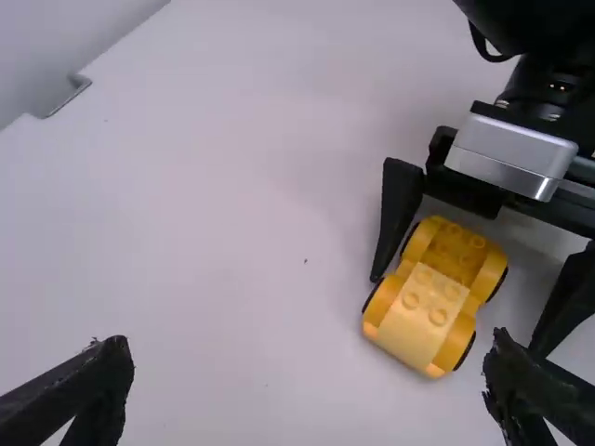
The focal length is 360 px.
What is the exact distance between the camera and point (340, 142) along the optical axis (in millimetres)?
310

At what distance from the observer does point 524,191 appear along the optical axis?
14.4 cm

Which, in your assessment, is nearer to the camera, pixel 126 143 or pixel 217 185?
pixel 217 185

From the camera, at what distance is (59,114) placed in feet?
1.185

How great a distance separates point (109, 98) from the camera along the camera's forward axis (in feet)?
1.204

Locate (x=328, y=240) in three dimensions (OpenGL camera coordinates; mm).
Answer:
(17, -10, -263)

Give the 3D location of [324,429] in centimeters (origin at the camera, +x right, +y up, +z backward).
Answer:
(1.1, -11.4, -20.3)

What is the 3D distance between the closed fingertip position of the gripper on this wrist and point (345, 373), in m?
0.135

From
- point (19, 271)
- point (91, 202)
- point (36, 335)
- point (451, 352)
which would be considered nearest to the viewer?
point (451, 352)

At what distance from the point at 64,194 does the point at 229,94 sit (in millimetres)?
173

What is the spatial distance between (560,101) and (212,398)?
0.818 feet

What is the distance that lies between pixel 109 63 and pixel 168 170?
188 millimetres

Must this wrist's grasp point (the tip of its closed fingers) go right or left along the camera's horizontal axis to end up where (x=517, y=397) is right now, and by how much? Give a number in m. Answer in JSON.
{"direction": "right", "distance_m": 0.048}

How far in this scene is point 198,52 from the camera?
39.5 cm

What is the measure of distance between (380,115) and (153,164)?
20.4cm

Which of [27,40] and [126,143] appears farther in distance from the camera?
[27,40]

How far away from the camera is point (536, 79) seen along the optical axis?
0.188 metres

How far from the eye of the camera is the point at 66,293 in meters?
0.258

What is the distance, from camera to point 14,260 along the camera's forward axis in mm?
276

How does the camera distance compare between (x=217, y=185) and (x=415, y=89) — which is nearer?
(x=217, y=185)

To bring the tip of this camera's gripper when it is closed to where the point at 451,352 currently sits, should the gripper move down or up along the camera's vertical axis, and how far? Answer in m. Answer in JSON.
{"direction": "down", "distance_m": 0.033}

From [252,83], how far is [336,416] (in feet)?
0.994

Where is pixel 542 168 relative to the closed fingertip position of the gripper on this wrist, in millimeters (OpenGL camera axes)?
(90, 57, -43)

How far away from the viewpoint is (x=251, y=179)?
29.7 cm

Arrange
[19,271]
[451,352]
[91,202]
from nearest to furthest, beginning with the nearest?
1. [451,352]
2. [19,271]
3. [91,202]

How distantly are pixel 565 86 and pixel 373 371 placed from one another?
0.184 meters

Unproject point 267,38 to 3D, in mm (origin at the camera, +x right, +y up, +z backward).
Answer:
(-42, 207, -396)
